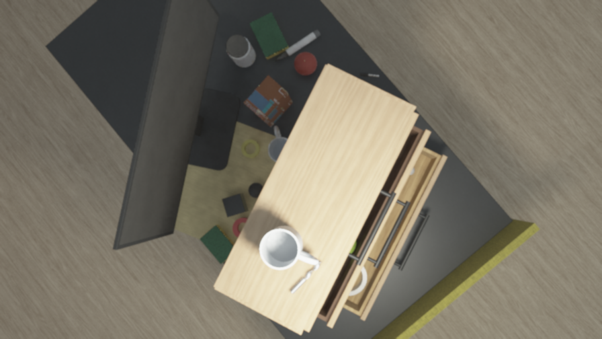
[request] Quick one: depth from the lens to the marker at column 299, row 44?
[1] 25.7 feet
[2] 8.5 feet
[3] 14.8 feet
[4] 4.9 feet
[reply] [4]
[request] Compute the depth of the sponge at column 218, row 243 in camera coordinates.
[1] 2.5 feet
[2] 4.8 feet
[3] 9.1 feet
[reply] [2]
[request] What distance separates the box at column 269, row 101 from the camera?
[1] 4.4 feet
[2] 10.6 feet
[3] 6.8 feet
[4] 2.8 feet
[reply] [1]
